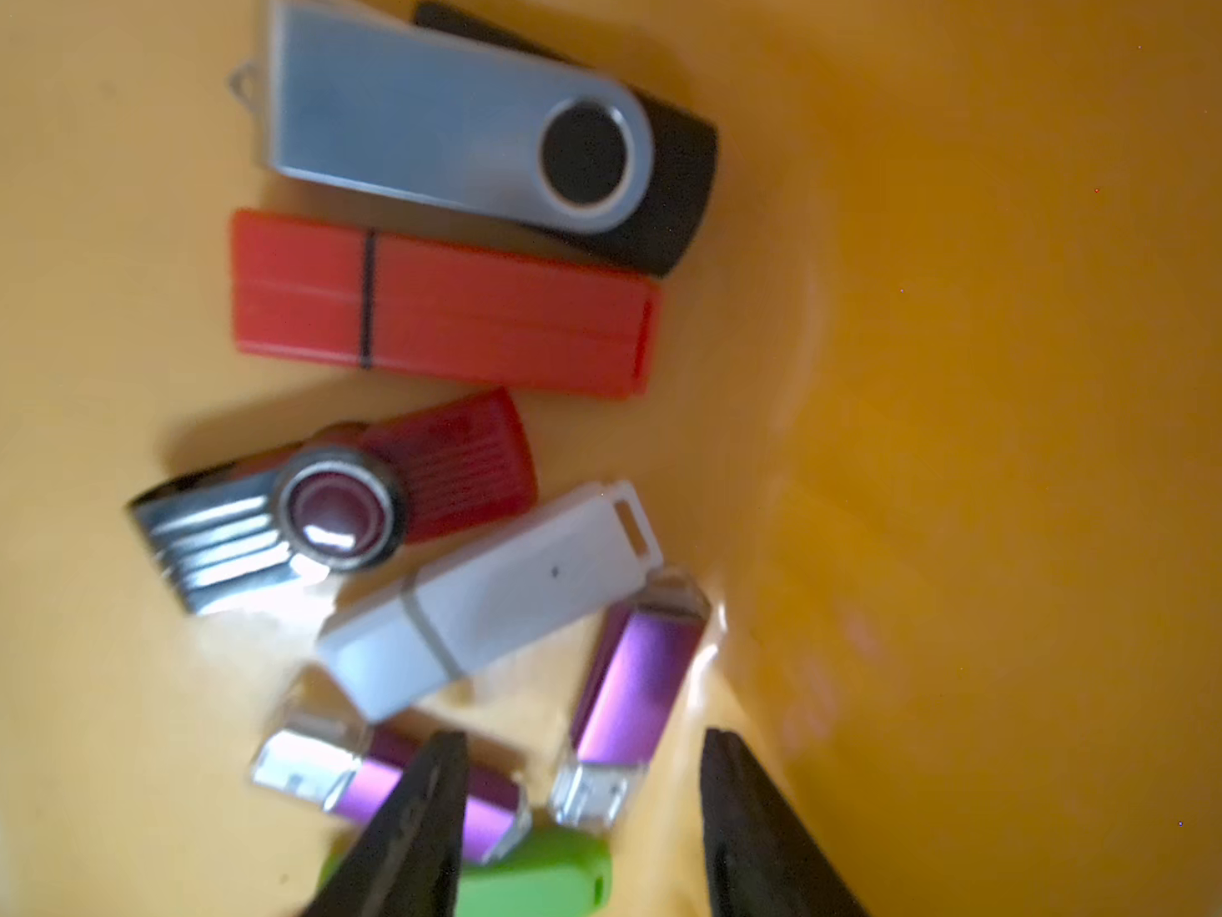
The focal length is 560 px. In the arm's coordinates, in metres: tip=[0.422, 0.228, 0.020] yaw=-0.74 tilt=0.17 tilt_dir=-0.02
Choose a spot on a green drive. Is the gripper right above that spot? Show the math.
Green drive: at (530, 886)
Spot straight below the gripper: (562, 704)
Offset right in the image: about -0.007 m
Offset up in the image: about -0.036 m
Image right, in the arm's axes = (cos(yaw), sin(yaw)) = (cos(-0.74), sin(-0.74)) = (0.738, -0.674)
Image up, in the arm's axes = (-sin(yaw), cos(yaw)) = (0.674, 0.738)
Move = offset right * image right + offset up * image up = -0.007 * (0.738, -0.674) + (-0.036) * (0.674, 0.738) = (-0.029, -0.022) m
New position = tip + move = (0.422, 0.228) + (-0.029, -0.022) = (0.393, 0.206) m
Length of the move = sqrt((-0.029)^2 + (-0.022)^2) = 0.036 m
Lined up (within 0.02 m)? 0.036 >= 0.02, so no
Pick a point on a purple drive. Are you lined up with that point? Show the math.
Purple drive: at (368, 779)
Spot straight below the gripper: (562, 704)
Offset right in the image: about -0.036 m
Offset up in the image: about -0.005 m
Image right, in the arm's axes = (cos(yaw), sin(yaw)) = (cos(-0.74), sin(-0.74)) = (0.738, -0.674)
Image up, in the arm's axes = (-sin(yaw), cos(yaw)) = (0.674, 0.738)
Move = offset right * image right + offset up * image up = -0.036 * (0.738, -0.674) + (-0.005) * (0.674, 0.738) = (-0.030, 0.021) m
New position = tip + move = (0.422, 0.228) + (-0.030, 0.021) = (0.392, 0.249) m
Length of the move = sqrt((-0.030)^2 + 0.021^2) = 0.037 m
Lined up (within 0.02 m)? 0.037 >= 0.02, so no
